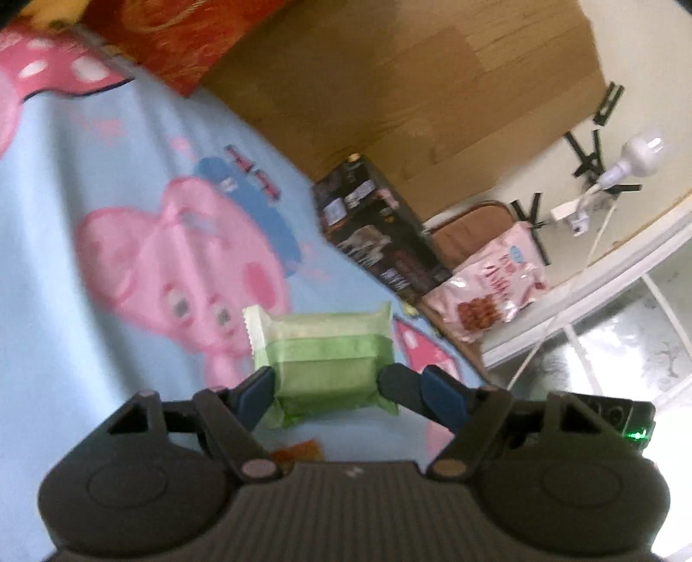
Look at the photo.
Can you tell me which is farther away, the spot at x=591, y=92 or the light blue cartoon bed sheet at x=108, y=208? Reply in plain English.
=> The spot at x=591, y=92 is deeper.
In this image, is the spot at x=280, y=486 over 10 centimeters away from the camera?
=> no
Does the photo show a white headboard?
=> no
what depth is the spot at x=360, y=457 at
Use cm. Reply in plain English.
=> Around 20.8 centimeters.
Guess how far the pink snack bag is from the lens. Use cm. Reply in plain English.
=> Maybe 53.0 centimeters.
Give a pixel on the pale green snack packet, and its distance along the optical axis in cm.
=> x=322, y=342, 15.1 centimeters
